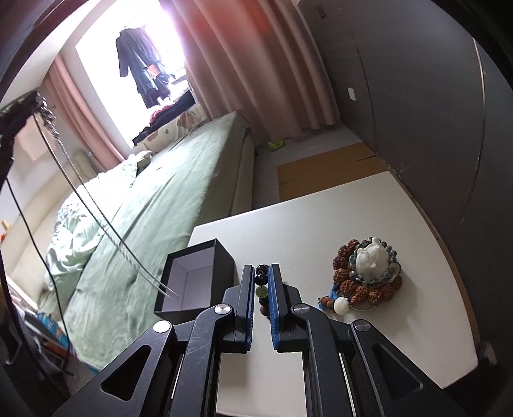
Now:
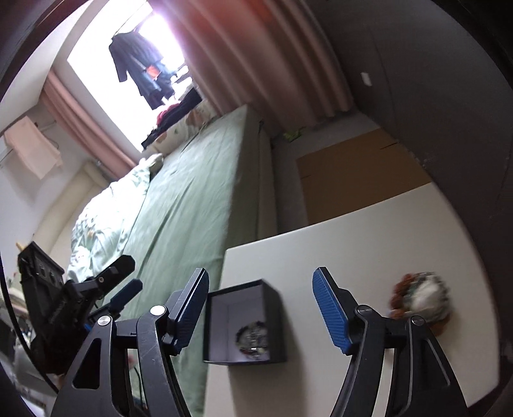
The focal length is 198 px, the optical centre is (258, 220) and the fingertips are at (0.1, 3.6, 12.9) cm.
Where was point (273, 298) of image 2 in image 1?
[227, 261]
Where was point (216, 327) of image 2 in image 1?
[173, 285]
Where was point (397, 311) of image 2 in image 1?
[340, 269]
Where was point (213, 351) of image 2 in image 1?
[166, 303]
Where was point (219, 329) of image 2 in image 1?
[177, 288]
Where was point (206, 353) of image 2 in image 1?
[160, 303]
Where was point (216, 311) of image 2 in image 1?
[175, 271]
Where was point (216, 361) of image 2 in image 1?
[168, 311]
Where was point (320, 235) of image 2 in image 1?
[279, 213]
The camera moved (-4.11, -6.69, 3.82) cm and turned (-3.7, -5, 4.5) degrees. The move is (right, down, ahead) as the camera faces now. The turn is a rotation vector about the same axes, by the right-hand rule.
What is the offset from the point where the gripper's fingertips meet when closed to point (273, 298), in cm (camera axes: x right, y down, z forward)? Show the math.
In image 1: (227, 261)
Lens distortion: too large to triangulate
Depth by eye ≈ 26.4 cm
Right of the camera ≈ 2.2 cm
Down from the camera ≈ 11.0 cm
Offset = (right, down, depth) − fingertips = (2.2, 11.0, 26.4) − (0.1, 3.6, 12.9) = (2.1, 7.4, 13.5) cm
Would the fingertips close on that exact spot? no
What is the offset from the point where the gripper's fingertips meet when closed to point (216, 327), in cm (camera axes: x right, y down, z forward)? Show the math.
In image 1: (173, 285)
Lens distortion: too large to triangulate
Depth by eye ≈ 27.1 cm
Right of the camera ≈ -6.5 cm
Down from the camera ≈ 16.4 cm
Offset = (right, down, depth) − fingertips = (-6.5, 16.4, 27.1) − (0.1, 3.6, 12.9) = (-6.6, 12.8, 14.2) cm
Would the fingertips close on that exact spot? no
